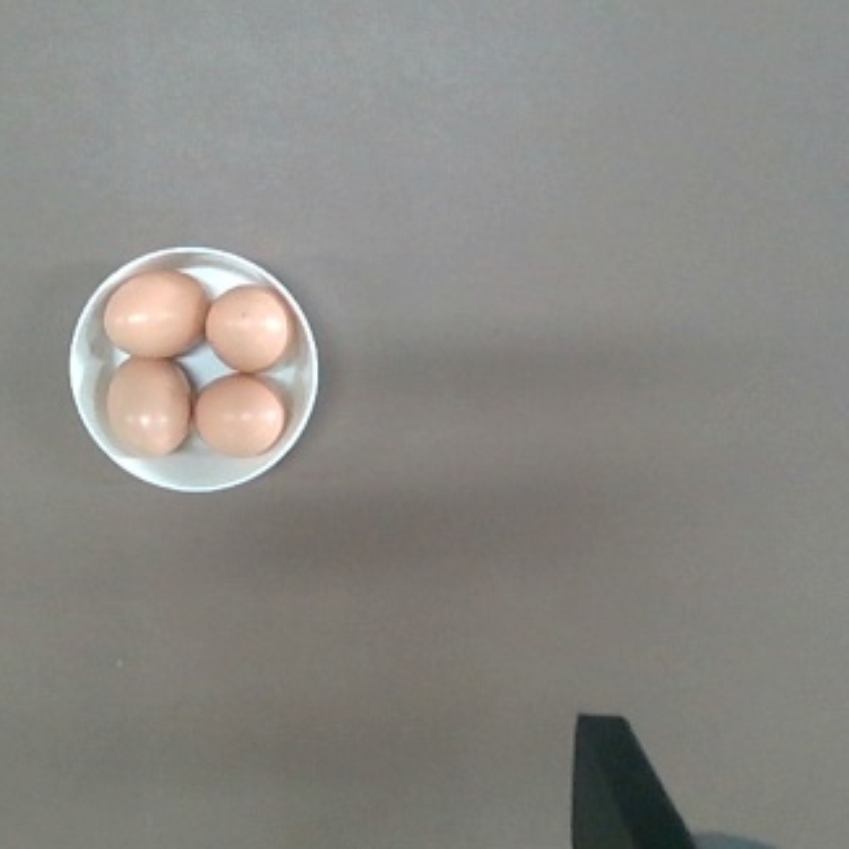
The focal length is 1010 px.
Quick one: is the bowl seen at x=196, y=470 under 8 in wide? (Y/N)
Y
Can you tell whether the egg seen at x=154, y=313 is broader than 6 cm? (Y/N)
N
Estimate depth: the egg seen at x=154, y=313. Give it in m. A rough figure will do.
It's 0.47 m away.
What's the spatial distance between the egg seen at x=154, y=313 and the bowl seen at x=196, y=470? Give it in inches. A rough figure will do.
Estimated: 3 in.
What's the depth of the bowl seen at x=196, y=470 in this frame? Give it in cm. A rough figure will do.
The depth is 50 cm.
